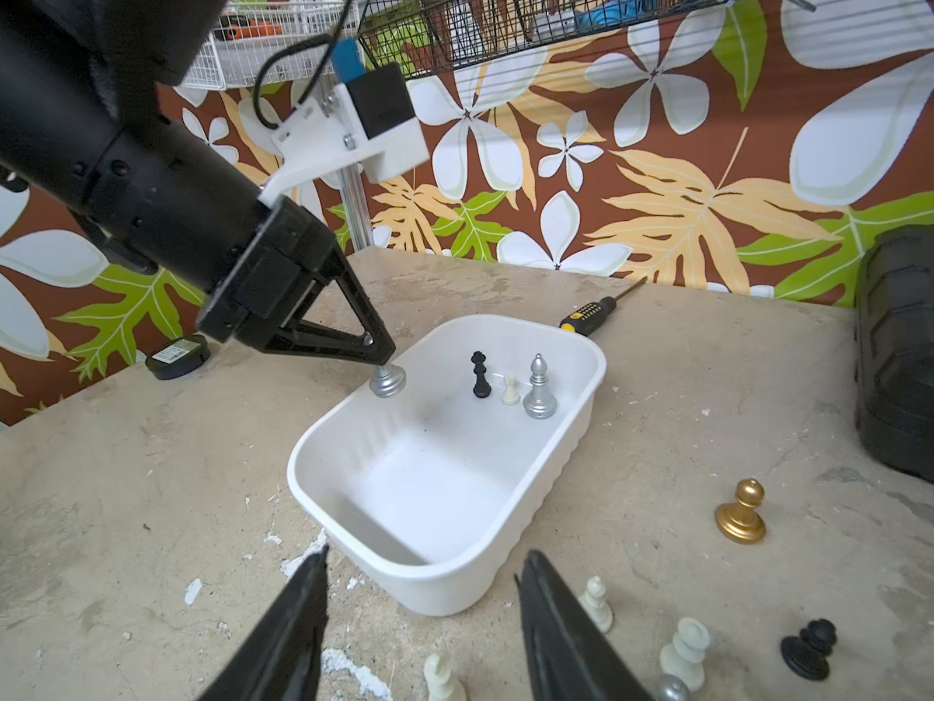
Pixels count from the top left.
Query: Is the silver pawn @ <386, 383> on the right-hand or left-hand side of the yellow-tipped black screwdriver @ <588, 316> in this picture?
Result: left
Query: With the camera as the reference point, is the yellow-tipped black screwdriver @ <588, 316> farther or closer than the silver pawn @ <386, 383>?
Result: farther
